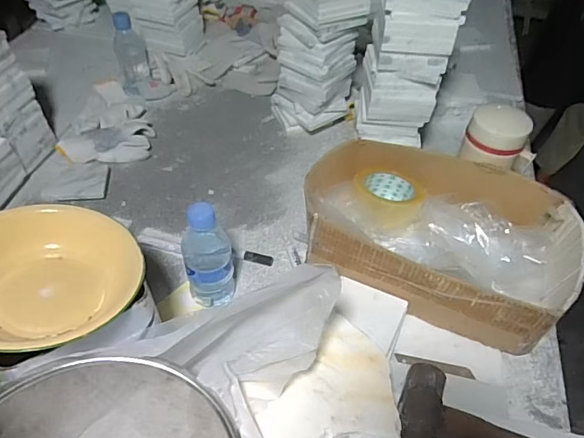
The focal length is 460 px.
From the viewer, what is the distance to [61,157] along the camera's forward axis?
0.826 metres

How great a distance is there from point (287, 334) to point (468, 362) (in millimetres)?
274

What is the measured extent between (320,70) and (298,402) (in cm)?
57.1

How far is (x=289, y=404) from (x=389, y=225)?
12.17 inches

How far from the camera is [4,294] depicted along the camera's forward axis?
0.473m

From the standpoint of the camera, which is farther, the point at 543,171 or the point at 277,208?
the point at 543,171

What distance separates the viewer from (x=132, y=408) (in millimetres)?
461

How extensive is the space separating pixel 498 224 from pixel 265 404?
476 millimetres

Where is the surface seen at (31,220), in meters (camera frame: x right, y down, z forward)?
(-0.264, 0.004, 0.475)

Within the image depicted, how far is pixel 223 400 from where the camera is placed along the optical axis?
1.392ft

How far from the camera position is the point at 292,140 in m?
0.908

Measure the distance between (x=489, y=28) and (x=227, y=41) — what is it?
657 mm

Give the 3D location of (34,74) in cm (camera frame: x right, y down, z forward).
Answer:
(-52.8, -29.2, 99.6)

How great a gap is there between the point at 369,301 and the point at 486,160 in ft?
0.940

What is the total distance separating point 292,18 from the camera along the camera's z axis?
82.6 centimetres

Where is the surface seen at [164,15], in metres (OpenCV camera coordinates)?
(-0.259, -0.410, 0.994)

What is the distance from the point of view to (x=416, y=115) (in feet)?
2.425

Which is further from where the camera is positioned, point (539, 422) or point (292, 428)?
point (539, 422)

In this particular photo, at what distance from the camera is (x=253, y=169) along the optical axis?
84.6cm

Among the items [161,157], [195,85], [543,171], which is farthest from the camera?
[543,171]

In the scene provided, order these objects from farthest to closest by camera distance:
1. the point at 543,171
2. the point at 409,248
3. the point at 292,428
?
the point at 543,171 > the point at 409,248 > the point at 292,428

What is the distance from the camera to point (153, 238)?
0.720 m

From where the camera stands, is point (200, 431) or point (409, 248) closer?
point (200, 431)
